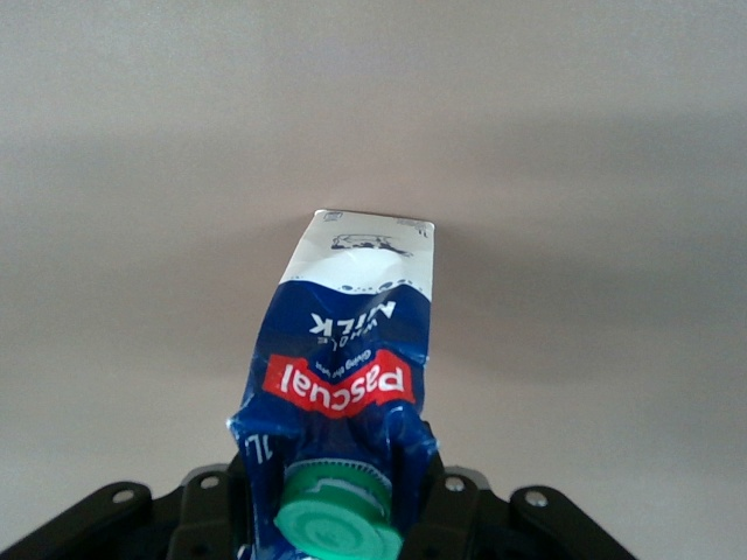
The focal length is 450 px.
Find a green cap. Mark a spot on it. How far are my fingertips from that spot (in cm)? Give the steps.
Where the fingertips would meet: at (346, 446), depth ≈ 16.4 cm
Green cap: at (335, 504), depth ≈ 11.1 cm
Ahead = object depth - fingertip depth = 11.1 - 16.4 = -5.3 cm
Right of the fingertips ≈ 0.1 cm
Down from the fingertips ≈ -0.5 cm
Straight-line distance = √(ahead² + right² + down²) = √((-5.3)² + 0.1² + (-0.5)²) = 5.3 cm
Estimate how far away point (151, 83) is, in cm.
25.9
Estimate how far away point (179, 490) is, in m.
0.119
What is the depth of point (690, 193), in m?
0.260
